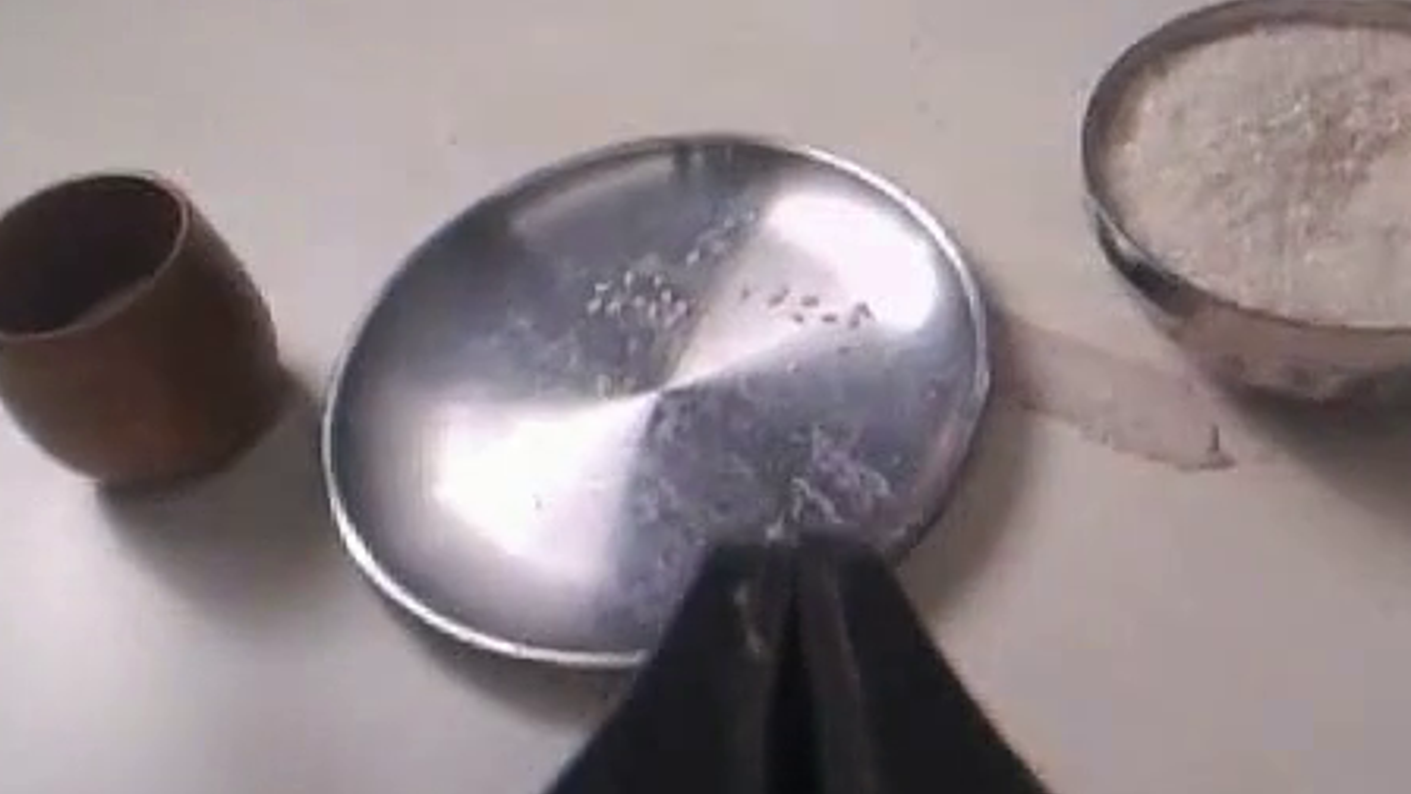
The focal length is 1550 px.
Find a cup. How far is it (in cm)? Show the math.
Position in the image: (155, 335)
Endpoints: (37, 192), (204, 470)
Apparent size = √((204 - 37)² + (470 - 192)²) = 324 px
Physical size ≈ 9.4 cm
Depth = focal length × physical size / apparent size = 1550 × 9.4 / 324 = 45.0 cm
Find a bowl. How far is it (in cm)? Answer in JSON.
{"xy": [1261, 351], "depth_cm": 39.6}
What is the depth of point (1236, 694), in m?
0.39
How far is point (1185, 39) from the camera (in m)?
0.47
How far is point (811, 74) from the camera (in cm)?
58.0
